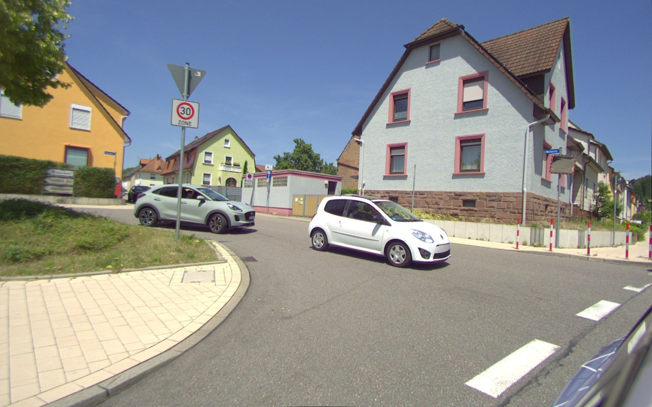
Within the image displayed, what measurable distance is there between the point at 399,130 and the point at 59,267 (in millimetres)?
16204

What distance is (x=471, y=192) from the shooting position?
16.0 m

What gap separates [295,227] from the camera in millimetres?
14449

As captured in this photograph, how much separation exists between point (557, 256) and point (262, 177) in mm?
23211

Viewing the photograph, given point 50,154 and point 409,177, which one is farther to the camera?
point 50,154

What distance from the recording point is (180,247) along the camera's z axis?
725 centimetres

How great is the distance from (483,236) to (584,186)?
1410 cm

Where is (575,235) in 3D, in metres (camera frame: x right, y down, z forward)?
(9.64, 1.33, 12.80)

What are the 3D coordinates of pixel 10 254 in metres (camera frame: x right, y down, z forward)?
(-4.97, 0.84, 5.38)

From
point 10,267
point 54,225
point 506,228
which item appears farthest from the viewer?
point 506,228

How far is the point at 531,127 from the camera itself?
543 inches

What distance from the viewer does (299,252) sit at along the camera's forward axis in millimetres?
8382

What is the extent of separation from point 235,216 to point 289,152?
4038 centimetres

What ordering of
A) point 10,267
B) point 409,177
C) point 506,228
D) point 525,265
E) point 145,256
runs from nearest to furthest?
point 10,267, point 145,256, point 525,265, point 506,228, point 409,177

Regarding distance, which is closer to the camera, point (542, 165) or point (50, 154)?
point (542, 165)

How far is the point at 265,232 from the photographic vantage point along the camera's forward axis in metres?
11.9

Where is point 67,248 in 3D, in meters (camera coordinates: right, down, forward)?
(-4.64, 0.86, 6.16)

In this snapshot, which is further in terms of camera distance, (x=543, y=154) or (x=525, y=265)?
(x=543, y=154)

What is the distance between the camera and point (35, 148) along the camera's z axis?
2152 cm

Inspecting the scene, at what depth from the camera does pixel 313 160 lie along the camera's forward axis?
5098 cm

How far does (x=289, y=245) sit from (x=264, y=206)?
731 inches

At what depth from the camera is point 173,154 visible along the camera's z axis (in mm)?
54997

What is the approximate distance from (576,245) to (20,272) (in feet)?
52.8
